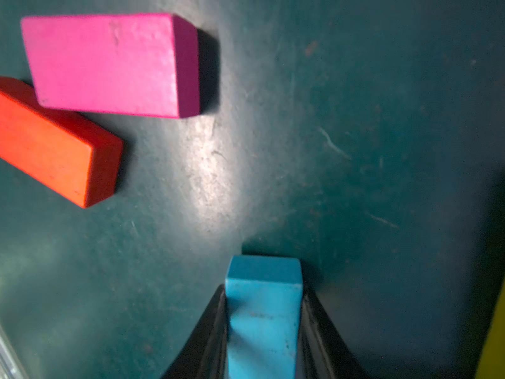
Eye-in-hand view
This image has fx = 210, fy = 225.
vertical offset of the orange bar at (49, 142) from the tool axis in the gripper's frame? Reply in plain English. The up/down move of the end effector in its own frame that lines it up with the orange bar at (49, 142) is 2.5 inches up.
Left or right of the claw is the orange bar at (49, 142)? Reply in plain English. Compared with the jaws, the orange bar at (49, 142) is off to the left.
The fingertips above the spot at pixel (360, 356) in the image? Yes.
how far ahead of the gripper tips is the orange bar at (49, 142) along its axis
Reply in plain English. Moving straight along its axis, the tool tip reaches the level of the orange bar at (49, 142) after 0.9 inches.
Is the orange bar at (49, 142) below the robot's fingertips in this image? No.
